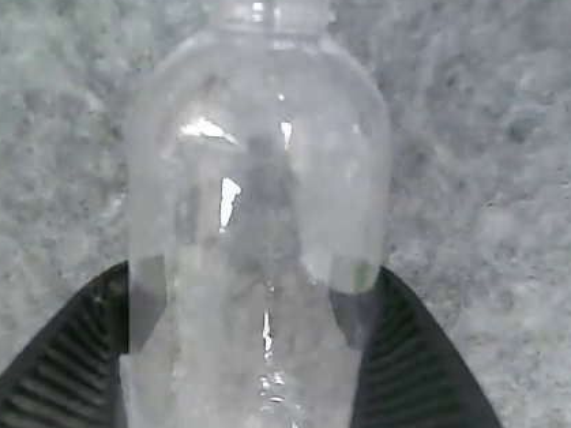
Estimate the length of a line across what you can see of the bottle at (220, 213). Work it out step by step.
Physical size: about 5.4 cm
Endpoints: (130, 212), (383, 215)
Apparent size = sqrt((383 - 130)^2 + (215 - 212)^2) = 253 px
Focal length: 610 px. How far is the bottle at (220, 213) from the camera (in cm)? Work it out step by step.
Depth = focal length * physical size / apparent size = 610 * 5.4 / 253 = 13.0 cm
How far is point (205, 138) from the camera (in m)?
0.119
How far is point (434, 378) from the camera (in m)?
0.095
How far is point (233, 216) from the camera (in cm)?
12.3
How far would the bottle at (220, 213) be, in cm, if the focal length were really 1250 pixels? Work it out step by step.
Depth = focal length * physical size / apparent size = 1250 * 5.4 / 253 = 26.7 cm
